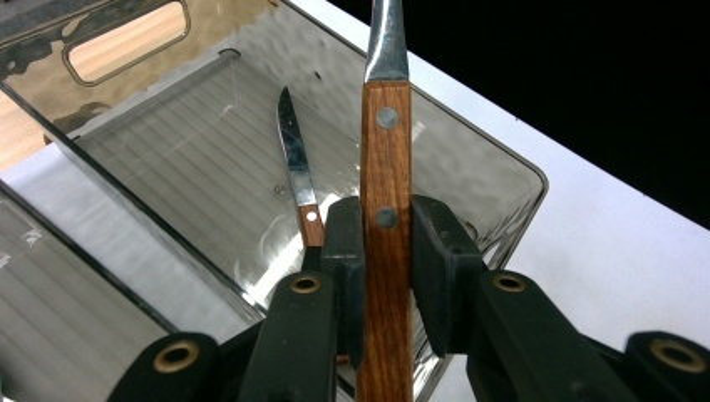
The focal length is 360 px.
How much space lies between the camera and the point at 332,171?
0.269 metres

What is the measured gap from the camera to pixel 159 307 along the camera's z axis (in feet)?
0.667

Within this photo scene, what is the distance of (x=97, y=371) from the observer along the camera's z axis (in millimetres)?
184

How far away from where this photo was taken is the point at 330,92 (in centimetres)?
27.0

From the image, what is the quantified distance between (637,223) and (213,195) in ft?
1.085

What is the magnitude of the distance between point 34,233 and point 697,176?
693mm

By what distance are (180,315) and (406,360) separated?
163 millimetres

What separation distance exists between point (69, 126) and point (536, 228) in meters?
0.335

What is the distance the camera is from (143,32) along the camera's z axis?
9.38 inches

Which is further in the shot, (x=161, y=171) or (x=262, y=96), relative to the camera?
(x=262, y=96)

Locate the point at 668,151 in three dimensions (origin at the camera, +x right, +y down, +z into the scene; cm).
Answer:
(41.5, -6.4, 47.3)

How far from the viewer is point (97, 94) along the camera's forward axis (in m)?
0.238

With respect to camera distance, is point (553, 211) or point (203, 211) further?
point (553, 211)

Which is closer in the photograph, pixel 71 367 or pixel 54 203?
pixel 71 367

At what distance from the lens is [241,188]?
0.818 feet

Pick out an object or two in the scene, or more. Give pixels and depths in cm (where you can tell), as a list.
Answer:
- knife (298, 171): 26.0 cm
- fork (384, 208)

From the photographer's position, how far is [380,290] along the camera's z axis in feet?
0.299

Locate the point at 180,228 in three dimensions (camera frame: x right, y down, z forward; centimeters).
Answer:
(-10.9, 1.8, 22.7)
